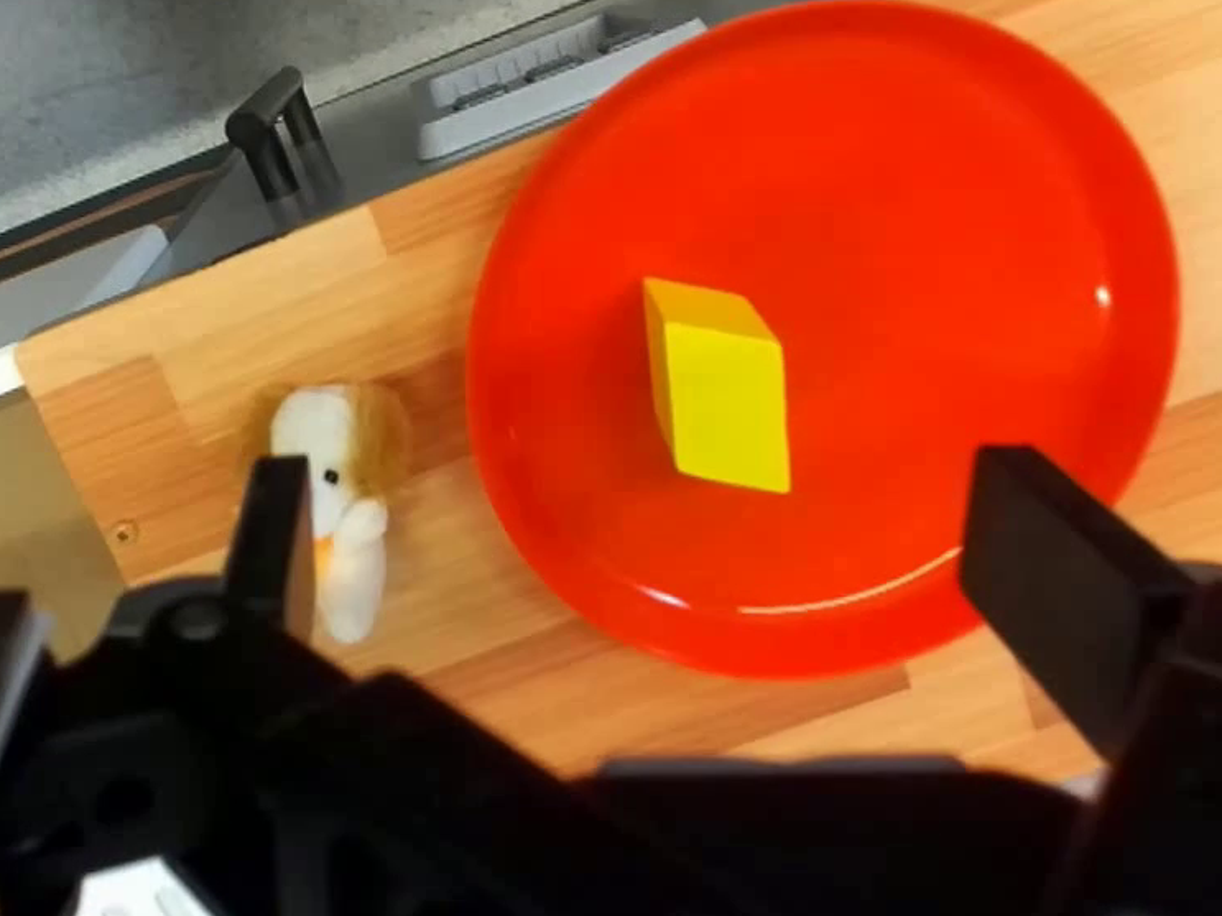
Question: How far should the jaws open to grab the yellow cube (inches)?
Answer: 1.2 inches.

